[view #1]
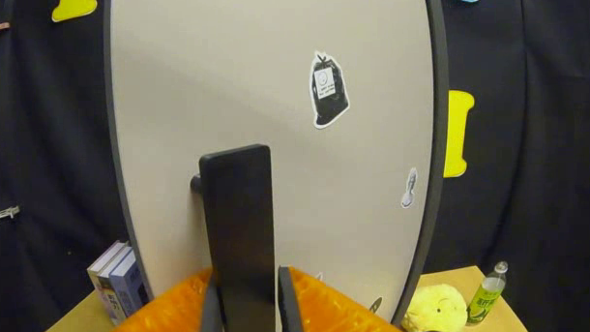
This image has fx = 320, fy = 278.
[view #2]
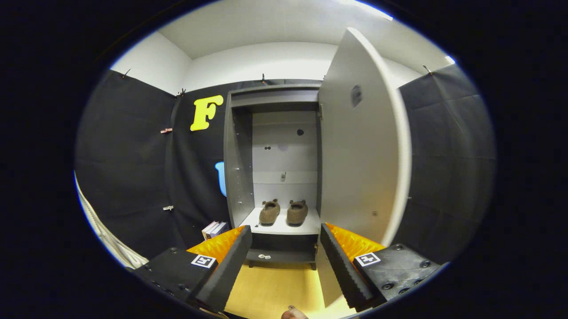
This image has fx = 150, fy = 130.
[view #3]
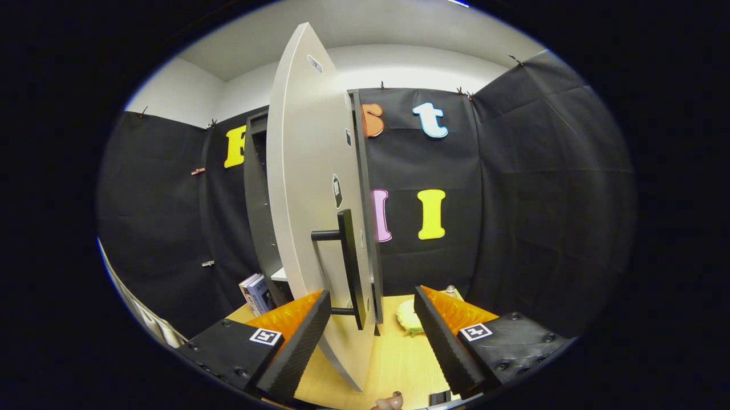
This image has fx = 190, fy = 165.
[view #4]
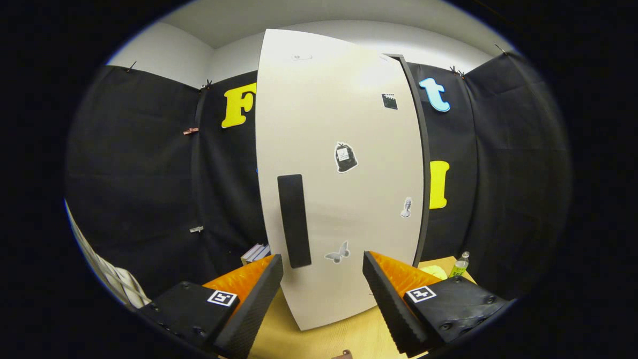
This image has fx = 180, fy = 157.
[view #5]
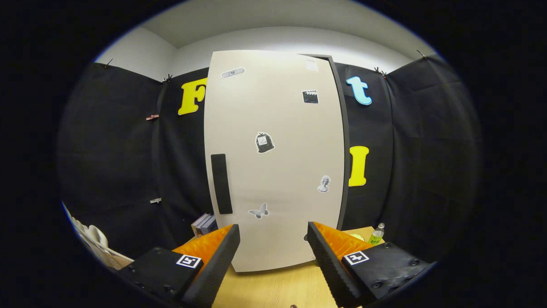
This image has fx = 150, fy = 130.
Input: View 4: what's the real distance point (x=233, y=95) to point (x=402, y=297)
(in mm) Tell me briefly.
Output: Close to 1155 millimetres.
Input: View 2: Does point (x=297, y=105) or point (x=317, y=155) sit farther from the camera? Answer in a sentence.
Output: It would be point (x=317, y=155).
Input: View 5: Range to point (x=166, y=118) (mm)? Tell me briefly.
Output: Roughly 820 millimetres.
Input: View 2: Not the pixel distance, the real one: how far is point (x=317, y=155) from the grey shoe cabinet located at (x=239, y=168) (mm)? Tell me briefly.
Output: Straight line: 393 millimetres.
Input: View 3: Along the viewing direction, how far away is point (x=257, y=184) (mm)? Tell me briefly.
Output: About 503 millimetres from the camera.
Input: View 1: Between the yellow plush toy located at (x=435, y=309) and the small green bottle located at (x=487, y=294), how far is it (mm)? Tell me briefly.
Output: Estimated: 118 millimetres.
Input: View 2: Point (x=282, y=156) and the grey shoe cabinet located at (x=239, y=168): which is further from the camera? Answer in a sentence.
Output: Point (x=282, y=156) sits farther back.
